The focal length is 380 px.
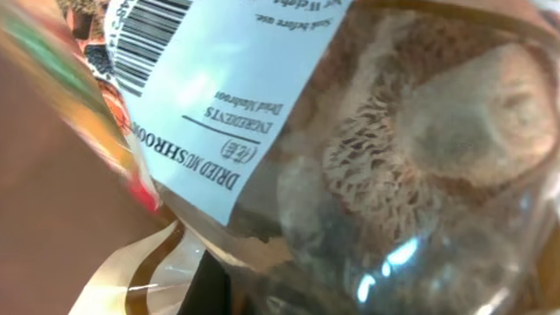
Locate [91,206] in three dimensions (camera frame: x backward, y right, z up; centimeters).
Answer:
(-25.6, -12.5, -3.2)

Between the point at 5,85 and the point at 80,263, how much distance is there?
0.464 ft

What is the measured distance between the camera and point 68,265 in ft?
0.841

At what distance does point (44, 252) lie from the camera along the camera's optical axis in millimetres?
260

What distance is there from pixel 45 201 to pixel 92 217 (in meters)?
0.037

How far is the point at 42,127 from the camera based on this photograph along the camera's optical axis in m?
0.267

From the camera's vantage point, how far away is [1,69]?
0.909ft

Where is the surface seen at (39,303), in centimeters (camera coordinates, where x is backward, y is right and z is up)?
(-25.8, -15.9, -9.7)

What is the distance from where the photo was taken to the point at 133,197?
251 mm

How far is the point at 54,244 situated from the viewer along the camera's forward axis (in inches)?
10.20

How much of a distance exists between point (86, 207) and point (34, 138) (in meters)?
0.065

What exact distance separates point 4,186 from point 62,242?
2.41 inches

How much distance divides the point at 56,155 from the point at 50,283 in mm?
85

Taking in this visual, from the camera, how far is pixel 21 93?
0.894 ft

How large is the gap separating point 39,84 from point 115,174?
91 millimetres

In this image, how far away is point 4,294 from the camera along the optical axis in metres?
0.263

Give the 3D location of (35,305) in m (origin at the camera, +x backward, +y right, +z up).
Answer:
(-0.259, -0.162, -0.098)

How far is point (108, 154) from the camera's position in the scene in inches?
9.95
